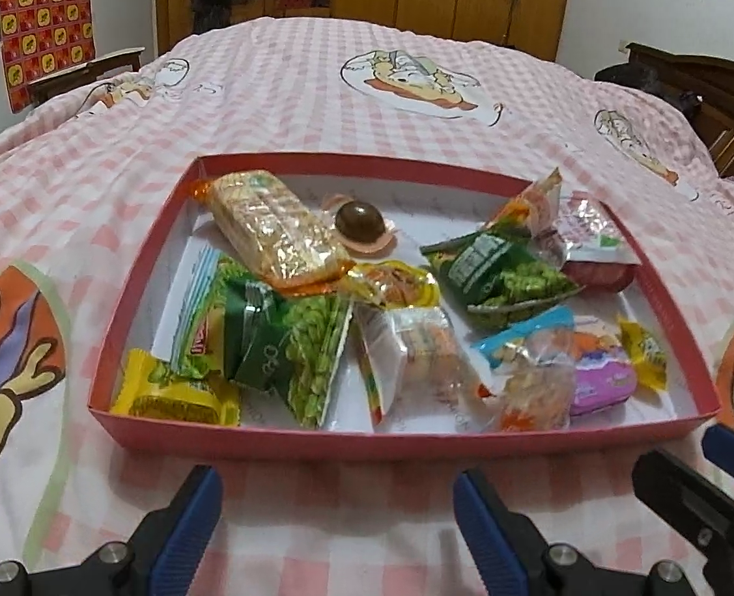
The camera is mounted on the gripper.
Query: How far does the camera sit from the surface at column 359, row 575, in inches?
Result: Approximately 4.2 inches.
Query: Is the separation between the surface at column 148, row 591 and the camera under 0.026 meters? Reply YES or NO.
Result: NO
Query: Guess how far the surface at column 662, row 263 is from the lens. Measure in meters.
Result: 0.269 meters or so.
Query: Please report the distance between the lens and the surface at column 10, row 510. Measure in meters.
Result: The depth is 0.091 meters.
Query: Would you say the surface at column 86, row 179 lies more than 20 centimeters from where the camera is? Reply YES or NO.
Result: YES
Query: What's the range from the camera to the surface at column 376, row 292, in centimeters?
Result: It's roughly 16.5 centimeters from the lens.
